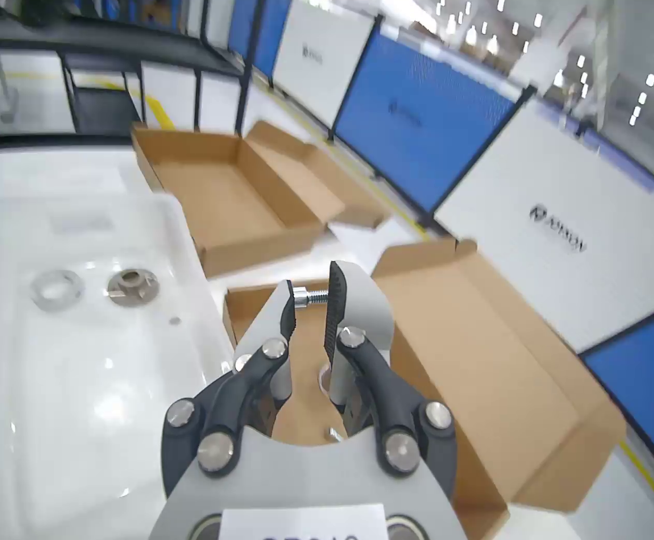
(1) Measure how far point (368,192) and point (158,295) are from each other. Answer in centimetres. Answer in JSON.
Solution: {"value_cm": 47.6}
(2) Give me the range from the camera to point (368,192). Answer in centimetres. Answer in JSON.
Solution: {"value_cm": 59.2}
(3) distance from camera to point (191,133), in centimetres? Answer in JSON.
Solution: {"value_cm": 48.9}
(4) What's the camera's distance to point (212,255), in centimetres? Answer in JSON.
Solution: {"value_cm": 33.1}
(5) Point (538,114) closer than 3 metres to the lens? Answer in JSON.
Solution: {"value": true}
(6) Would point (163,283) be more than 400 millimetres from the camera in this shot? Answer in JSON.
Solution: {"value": false}
